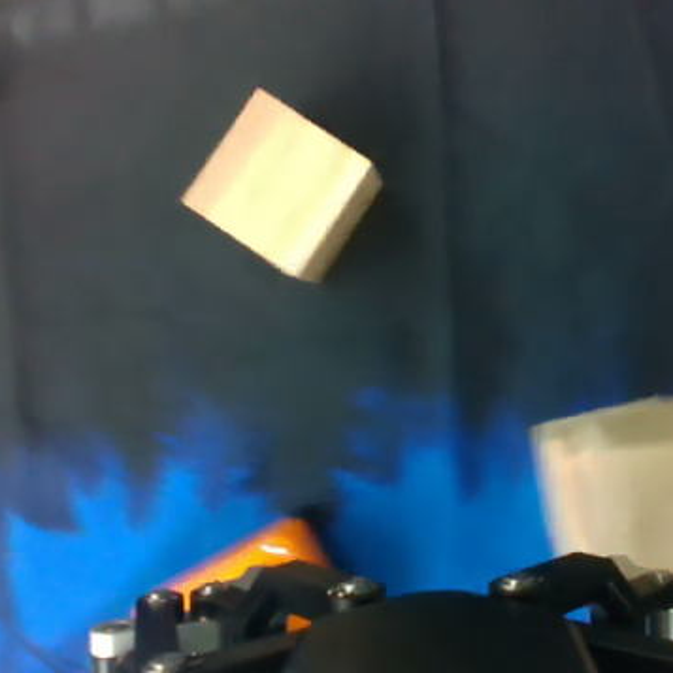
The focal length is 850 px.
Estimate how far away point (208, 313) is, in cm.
43.4
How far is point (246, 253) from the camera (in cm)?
43.3
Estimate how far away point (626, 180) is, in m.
0.434
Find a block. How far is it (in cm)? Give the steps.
Position in the image: (285, 185)
Opposite edges: (246, 246), (323, 130)
Size in the image = √((323 − 246)² + (246 − 130)²) = 139 px
Physical size ≈ 6.1 cm
Distance = focal length × physical size ÷ size in the image = 850 × 6.1 ÷ 139 = 37.3 cm
